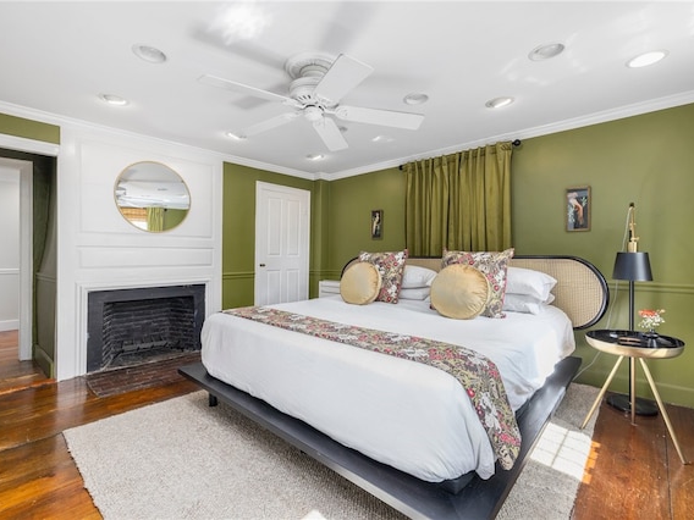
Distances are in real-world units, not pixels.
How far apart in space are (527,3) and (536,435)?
2113 mm

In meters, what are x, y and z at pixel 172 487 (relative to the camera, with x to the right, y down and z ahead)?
(-0.87, 1.14, 1.71)

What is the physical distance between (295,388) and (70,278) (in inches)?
106

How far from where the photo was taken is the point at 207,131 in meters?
3.44

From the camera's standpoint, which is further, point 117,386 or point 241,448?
point 117,386

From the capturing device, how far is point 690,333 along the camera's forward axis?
275 cm

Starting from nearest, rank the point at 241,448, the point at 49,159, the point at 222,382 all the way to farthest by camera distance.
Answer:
1. the point at 241,448
2. the point at 222,382
3. the point at 49,159

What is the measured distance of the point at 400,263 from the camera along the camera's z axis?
350 cm

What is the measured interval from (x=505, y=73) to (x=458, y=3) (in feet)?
2.80

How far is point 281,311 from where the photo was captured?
274 cm

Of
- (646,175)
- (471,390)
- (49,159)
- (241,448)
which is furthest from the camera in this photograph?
(49,159)

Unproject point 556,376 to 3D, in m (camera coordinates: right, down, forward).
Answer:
(1.51, 0.84, 2.54)

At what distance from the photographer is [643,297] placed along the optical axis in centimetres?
293

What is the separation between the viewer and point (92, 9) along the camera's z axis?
1.69 m

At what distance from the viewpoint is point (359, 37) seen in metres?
1.92

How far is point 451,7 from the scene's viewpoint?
67.2 inches

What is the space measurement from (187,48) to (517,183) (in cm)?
311

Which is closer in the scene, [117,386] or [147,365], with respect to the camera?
[117,386]

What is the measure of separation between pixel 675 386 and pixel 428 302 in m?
1.98

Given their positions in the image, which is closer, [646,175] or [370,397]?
[370,397]

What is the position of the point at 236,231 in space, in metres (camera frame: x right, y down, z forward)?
(-1.44, -0.37, 4.45)

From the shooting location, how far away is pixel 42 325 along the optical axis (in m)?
3.55

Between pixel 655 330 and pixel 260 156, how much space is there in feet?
14.4
